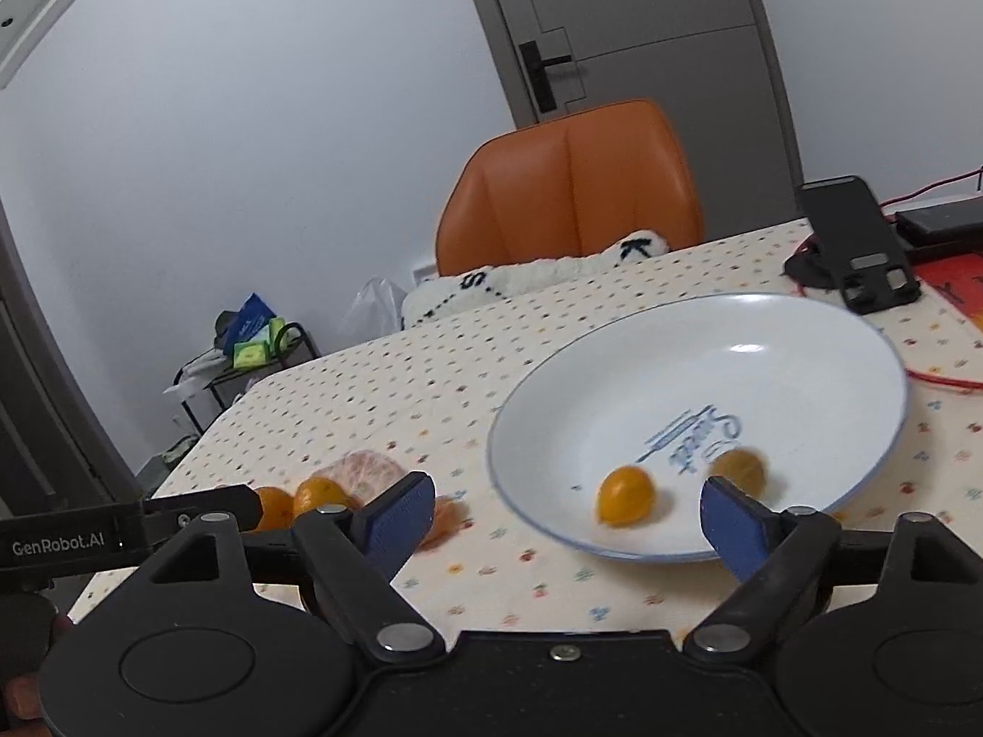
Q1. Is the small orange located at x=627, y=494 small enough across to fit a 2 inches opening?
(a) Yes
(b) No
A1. a

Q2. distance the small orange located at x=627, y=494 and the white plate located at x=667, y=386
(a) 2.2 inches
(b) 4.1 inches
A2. b

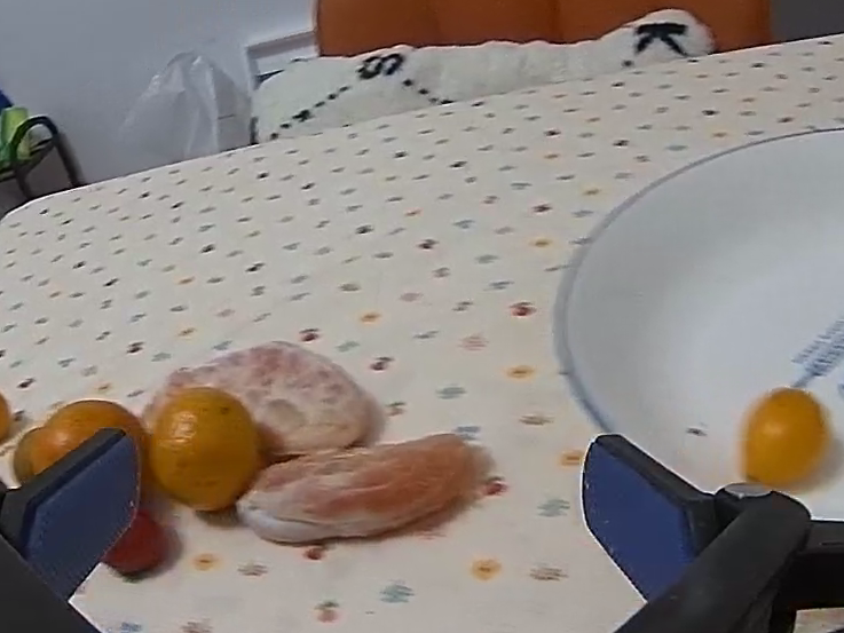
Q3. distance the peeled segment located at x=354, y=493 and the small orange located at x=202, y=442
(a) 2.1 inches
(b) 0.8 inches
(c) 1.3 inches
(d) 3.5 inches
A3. a

